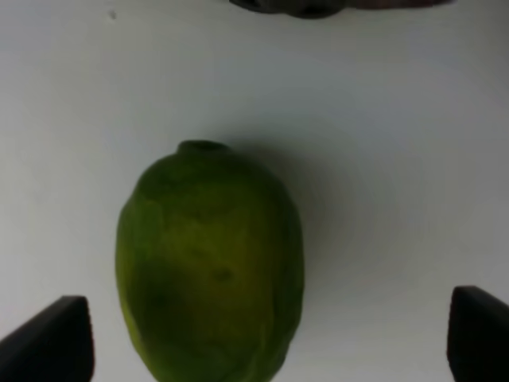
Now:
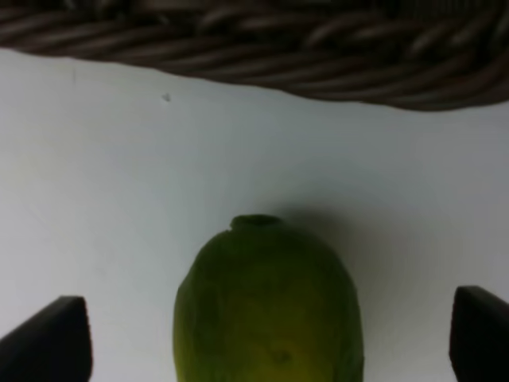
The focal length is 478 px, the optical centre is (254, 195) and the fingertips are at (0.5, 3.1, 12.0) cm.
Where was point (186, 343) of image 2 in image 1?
[127, 260]
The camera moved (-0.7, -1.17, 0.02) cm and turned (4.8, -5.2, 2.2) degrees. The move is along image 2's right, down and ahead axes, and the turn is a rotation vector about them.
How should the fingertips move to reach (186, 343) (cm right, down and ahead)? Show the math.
Match in image 1: (127, 260)
Lens distortion: small
Corrected for the turn = (127, 260) rotated by (-4.8, 5.2, -2.2) degrees = (174, 304)
Shift in y = 304 − 343 = -39 px
Pixels from centre = 304 − 195 = 109 px
Depth = (focal length × move down − pixels from centre × move ahead) ÷ shift = (478 × (-1.17) − 109 × 0.02) ÷ (-39) = (-559.26 − 2.18) ÷ (-39) = -561.44 ÷ (-39) = 14.4 cm
Right of the camera = (x − centre x) × depth ÷ focal length = (186 − 254) × 14.4 ÷ 478 = -2.0 cm
Down from the camera = (y − centre y) × depth ÷ focal length = (343 − 195) × 14.4 ÷ 478 = 4.5 cm
From the fingertips = (right, down, depth) − fingertips = (-2.0, 4.5, 14.4) − (0.5, 3.1, 12.0) = (-2.5, 1.4, 2.4) cm
Would closing now pinch that exact spot? no
